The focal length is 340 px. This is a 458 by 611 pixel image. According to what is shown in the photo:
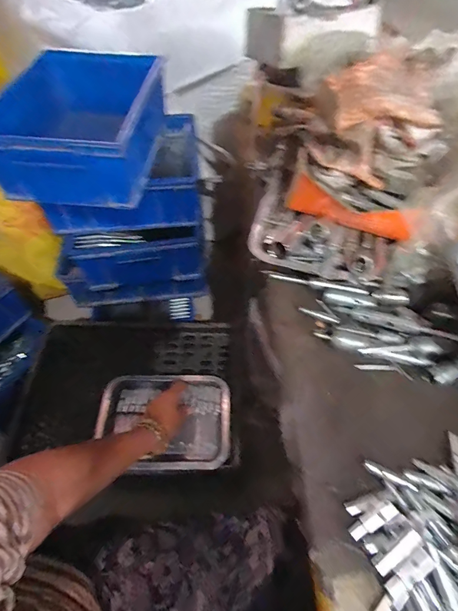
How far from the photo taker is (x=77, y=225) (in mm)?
743

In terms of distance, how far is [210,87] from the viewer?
0.89 metres

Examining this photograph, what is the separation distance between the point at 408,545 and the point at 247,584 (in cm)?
22.3

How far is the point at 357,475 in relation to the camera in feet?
1.20

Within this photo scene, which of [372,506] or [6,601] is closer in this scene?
[6,601]

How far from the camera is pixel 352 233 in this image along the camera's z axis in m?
0.49

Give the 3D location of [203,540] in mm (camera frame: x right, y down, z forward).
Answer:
(-33, 314, 460)

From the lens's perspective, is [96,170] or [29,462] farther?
[96,170]

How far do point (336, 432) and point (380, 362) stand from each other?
0.12 m

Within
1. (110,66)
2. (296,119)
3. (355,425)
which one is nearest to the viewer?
(355,425)

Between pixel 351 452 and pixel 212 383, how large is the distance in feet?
1.36

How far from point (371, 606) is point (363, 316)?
308 millimetres

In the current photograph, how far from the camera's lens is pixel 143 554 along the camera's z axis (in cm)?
44.7

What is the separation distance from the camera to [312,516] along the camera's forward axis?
346 mm

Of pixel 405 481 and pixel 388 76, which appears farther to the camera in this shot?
pixel 388 76

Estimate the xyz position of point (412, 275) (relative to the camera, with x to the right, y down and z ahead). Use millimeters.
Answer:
(255, -41, 478)

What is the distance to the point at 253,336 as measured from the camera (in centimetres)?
91.6

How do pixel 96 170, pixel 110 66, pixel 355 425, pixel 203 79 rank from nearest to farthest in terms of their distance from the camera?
pixel 355 425 < pixel 96 170 < pixel 110 66 < pixel 203 79

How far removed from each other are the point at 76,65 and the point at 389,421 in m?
0.82

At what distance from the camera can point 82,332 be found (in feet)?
2.81

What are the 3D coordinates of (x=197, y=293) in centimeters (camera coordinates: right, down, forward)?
(-9.9, -3.8, 108.0)

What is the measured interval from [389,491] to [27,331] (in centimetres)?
108.9

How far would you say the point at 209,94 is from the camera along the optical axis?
0.89 meters
